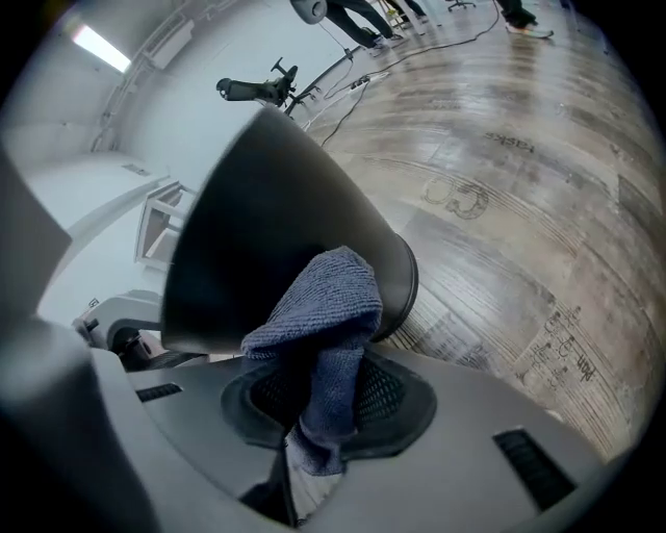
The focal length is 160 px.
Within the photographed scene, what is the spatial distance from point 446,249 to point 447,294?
6.6cm

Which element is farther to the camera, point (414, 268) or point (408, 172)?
point (408, 172)

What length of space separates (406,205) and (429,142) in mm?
178

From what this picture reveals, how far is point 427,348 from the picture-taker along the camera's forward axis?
0.596 ft

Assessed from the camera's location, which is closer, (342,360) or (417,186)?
(342,360)

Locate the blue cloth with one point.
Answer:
(324, 312)

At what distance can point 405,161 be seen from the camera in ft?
0.954

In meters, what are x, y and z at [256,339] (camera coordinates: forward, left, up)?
(0.071, 0.038, -0.038)

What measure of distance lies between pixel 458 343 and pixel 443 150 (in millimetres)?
345

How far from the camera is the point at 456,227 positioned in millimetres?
198

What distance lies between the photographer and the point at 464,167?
0.202 meters

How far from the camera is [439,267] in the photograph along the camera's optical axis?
0.666 feet

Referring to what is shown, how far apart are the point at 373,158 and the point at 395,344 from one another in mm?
425

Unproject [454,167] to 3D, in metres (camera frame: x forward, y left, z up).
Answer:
(0.215, -0.223, 0.177)

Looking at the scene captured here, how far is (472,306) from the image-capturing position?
159mm

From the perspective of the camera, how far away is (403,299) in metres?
0.205

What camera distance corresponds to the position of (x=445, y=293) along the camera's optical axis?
0.188 metres

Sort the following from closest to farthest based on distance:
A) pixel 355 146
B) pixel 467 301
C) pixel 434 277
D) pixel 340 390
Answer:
pixel 340 390
pixel 467 301
pixel 434 277
pixel 355 146
